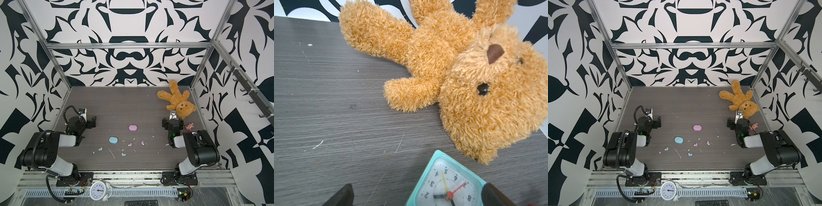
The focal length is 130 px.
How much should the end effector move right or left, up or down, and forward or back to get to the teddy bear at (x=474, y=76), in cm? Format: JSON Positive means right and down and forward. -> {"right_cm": 5.2, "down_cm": -6.0, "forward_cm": 7.2}
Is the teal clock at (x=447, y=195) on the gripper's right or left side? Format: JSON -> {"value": "right"}
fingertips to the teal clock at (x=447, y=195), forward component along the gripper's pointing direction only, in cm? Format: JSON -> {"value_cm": 1.1}
